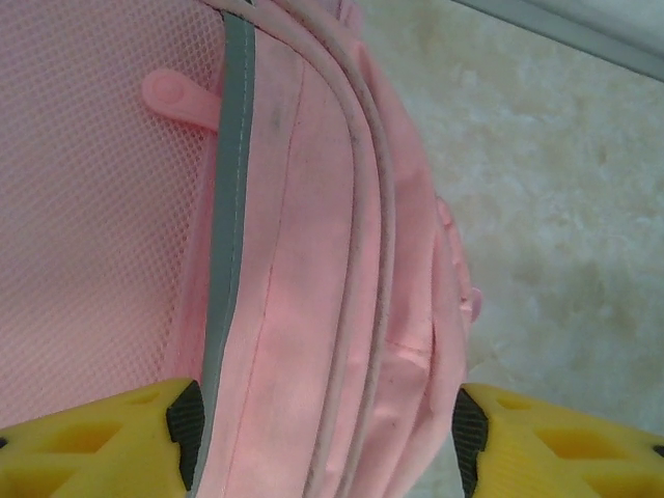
Identify whichever of the spot at pixel <411, 23> and the spot at pixel <661, 317> lies farther from the camera. Answer: the spot at pixel <661, 317>
Compute the depth of the spot at pixel <166, 414> in camera coordinates. [meters] Answer: 0.075m
how far away is the spot at pixel <642, 444> from the camera in this shot
[meters] Answer: 0.064m
